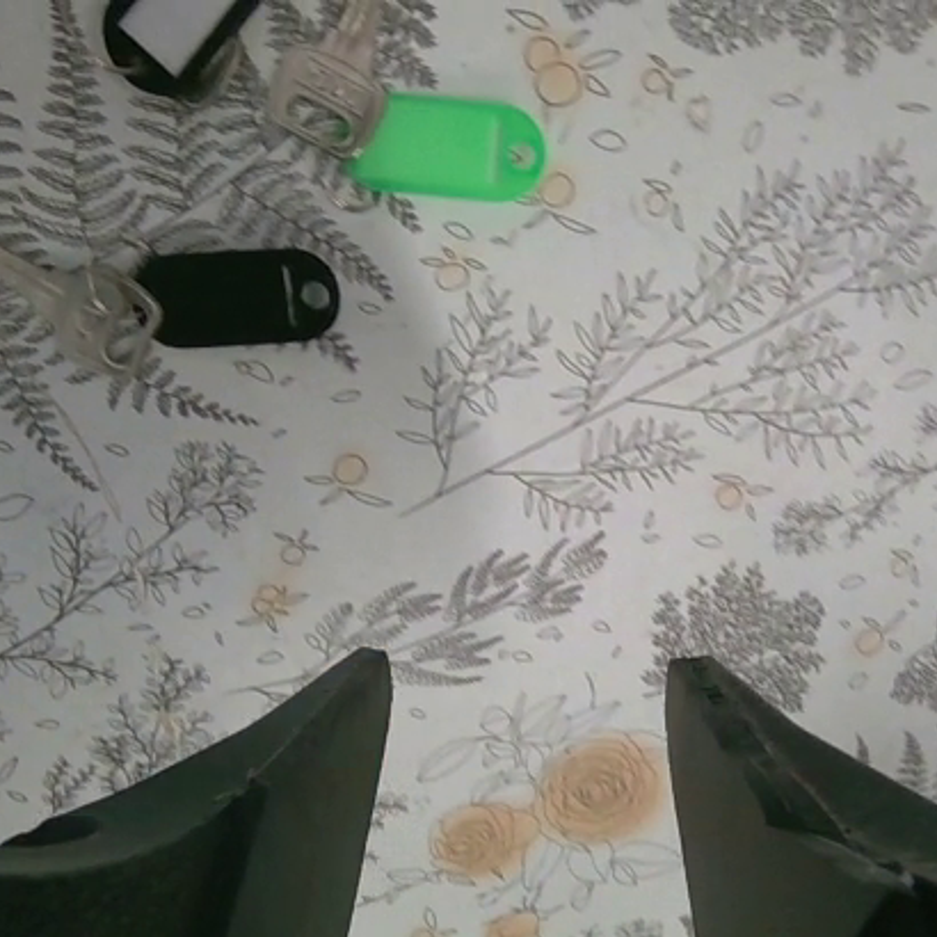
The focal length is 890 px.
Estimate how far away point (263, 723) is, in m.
0.11
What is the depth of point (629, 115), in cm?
21.9
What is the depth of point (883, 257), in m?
0.24
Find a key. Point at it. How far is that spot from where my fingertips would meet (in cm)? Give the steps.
Where the fingertips would meet: at (522, 671), depth ~ 14.9 cm
Key: at (327, 97), depth ~ 20.3 cm
Ahead = object depth - fingertip depth = 20.3 - 14.9 = 5.4 cm
Right of the fingertips ~ -4.6 cm
Down from the fingertips ~ -12.5 cm
Straight-line distance = sqrt(ahead**2 + right**2 + down**2) = sqrt(5.4**2 + (-4.6)**2 + (-12.5)**2) = 14.4 cm
